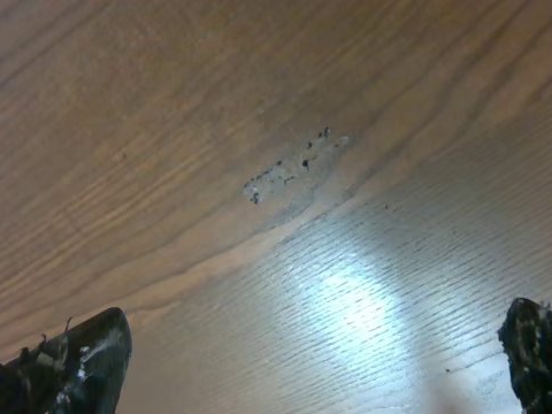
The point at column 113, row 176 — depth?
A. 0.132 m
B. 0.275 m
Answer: B.
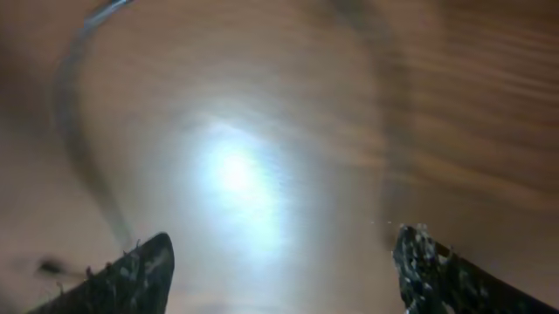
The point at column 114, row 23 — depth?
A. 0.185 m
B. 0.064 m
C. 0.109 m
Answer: A.
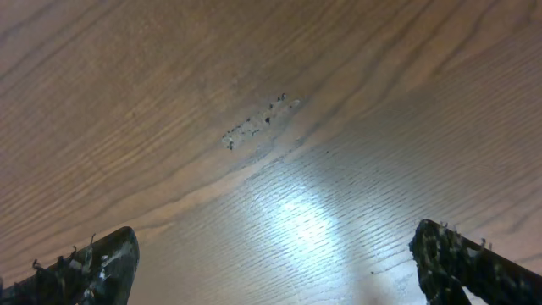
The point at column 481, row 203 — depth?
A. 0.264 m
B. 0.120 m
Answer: A.
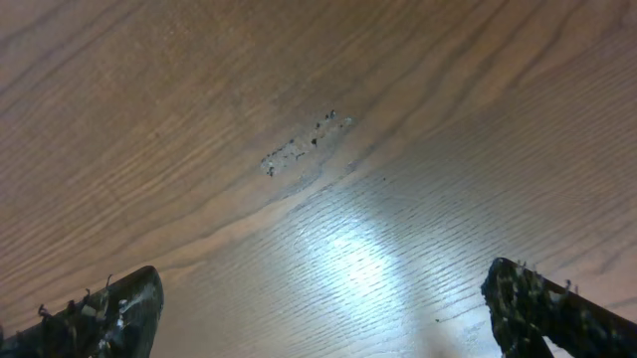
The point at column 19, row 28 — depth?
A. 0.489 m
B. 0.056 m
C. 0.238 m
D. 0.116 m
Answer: C.
